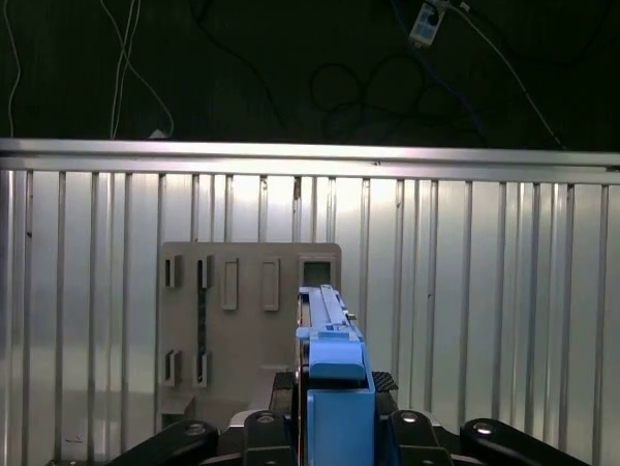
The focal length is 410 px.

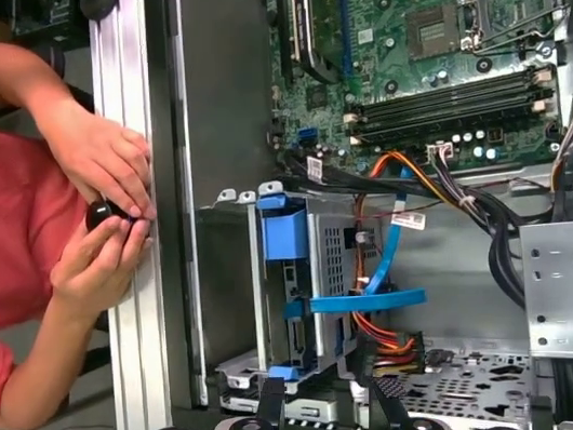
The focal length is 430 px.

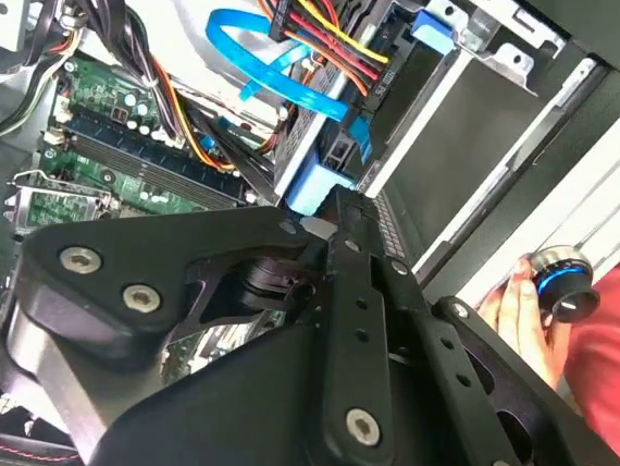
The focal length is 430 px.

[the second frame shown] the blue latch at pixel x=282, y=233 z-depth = 26.4 cm
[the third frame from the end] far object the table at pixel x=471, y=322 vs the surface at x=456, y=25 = the surface at x=456, y=25
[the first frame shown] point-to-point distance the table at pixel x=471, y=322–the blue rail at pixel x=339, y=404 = 40.3 cm
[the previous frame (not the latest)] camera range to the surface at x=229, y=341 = 32.6 cm
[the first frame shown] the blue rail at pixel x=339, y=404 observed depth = 12.5 cm
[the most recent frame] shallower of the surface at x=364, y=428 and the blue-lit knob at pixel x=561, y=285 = the surface at x=364, y=428
